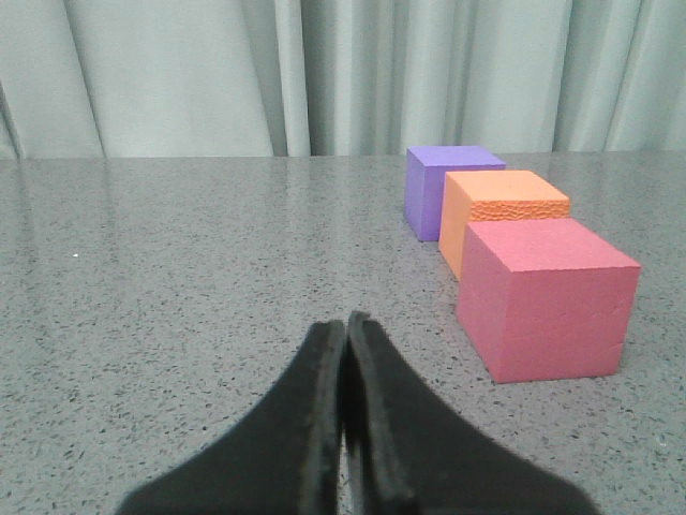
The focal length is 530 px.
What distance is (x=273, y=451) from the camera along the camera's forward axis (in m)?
0.064

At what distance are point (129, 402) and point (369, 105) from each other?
1.632 ft

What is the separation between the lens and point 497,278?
0.797ft

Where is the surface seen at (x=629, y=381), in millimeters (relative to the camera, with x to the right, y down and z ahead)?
(135, 69, 252)

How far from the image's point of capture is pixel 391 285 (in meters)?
0.338

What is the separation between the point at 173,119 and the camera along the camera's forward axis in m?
0.617

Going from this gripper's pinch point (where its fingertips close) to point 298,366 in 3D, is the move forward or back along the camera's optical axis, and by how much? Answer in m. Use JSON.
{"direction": "back", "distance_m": 0.026}

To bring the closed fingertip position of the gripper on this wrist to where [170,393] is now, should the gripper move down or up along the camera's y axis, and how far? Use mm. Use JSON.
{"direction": "down", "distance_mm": 39}

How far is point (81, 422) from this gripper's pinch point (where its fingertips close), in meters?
0.162

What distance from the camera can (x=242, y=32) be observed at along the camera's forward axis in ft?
1.929

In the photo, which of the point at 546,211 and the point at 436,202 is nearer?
the point at 546,211

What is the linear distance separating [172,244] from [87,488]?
0.224 meters

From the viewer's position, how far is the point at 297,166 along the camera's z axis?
1.950ft

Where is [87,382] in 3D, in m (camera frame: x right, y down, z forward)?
(-0.120, 0.068, 0.249)

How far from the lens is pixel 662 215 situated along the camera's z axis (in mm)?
459

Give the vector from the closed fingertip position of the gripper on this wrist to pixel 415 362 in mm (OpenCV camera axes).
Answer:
(36, 30, 148)

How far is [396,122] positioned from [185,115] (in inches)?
10.01

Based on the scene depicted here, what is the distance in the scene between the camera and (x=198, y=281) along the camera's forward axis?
34.2cm

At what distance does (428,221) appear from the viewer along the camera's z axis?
0.399 metres

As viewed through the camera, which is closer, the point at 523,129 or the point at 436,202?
the point at 436,202

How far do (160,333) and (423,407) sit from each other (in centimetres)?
24.0

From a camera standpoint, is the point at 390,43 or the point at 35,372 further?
the point at 390,43

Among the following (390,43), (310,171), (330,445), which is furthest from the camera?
(390,43)

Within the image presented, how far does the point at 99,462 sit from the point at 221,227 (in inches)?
9.52

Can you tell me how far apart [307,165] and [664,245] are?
0.356 meters

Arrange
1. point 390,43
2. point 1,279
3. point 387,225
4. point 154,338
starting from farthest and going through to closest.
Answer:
point 390,43, point 387,225, point 1,279, point 154,338

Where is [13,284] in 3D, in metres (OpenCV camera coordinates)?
(-0.208, 0.031, 0.336)
